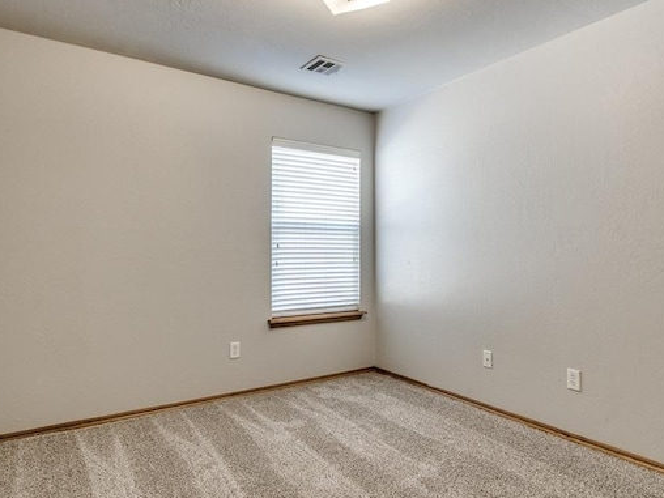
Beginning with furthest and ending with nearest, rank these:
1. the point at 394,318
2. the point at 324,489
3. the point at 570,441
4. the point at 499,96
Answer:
the point at 394,318 > the point at 499,96 > the point at 570,441 > the point at 324,489

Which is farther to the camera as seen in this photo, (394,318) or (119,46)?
(394,318)

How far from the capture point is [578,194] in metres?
2.58

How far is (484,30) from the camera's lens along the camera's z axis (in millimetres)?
2565

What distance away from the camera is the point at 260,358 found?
352 centimetres

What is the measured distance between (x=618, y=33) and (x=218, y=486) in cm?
311

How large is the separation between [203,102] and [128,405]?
7.12 feet

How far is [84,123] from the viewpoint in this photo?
9.24 feet

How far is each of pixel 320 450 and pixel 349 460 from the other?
0.65ft

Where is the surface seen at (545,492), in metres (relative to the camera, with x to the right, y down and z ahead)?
(0.97, 1.11, 2.03)

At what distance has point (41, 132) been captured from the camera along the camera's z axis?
8.82ft

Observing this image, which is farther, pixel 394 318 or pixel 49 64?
pixel 394 318

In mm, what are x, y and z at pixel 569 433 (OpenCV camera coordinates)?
(1400, 1086, 2620)

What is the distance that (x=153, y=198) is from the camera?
3.06m

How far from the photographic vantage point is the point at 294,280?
12.2 feet

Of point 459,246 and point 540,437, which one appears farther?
point 459,246

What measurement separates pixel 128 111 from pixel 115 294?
48.0 inches

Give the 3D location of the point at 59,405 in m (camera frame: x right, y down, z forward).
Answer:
(-1.67, 0.96, 2.75)

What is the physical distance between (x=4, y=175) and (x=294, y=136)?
6.55 feet

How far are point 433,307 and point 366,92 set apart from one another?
5.98 feet

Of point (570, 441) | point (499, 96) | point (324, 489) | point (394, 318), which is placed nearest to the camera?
point (324, 489)

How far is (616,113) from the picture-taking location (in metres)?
2.40

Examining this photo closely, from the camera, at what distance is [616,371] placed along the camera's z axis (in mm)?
2417
